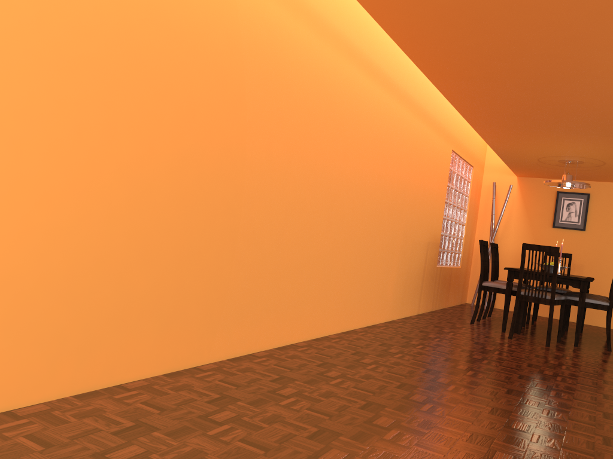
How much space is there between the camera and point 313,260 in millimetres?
3185

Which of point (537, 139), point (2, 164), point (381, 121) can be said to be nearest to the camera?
point (2, 164)

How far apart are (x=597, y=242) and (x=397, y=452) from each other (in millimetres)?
5654

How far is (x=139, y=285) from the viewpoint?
201cm

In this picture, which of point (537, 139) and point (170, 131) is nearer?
point (170, 131)

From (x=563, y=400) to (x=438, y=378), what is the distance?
0.60 meters

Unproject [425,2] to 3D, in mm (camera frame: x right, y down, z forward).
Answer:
(518, -987, 2301)

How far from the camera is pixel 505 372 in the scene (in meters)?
3.07

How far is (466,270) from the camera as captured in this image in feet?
22.3

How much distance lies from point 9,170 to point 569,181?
4995 mm

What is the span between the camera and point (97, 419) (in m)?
1.63

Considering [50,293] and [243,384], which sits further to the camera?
[243,384]

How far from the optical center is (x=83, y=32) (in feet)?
5.52

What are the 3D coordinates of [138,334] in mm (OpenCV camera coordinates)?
(-642, 402, 2031)

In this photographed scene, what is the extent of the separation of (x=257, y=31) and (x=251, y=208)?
829 millimetres

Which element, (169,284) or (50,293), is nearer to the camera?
(50,293)

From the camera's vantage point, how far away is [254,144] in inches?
99.8

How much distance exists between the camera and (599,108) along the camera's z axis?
11.4ft

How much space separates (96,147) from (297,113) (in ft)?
4.29

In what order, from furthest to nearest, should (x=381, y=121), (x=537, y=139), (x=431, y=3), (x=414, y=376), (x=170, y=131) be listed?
(x=537, y=139) > (x=381, y=121) > (x=414, y=376) > (x=431, y=3) > (x=170, y=131)

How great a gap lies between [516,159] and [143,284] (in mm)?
4730

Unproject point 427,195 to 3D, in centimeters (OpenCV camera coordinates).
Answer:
(113, -32, 499)

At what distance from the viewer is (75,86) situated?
168cm
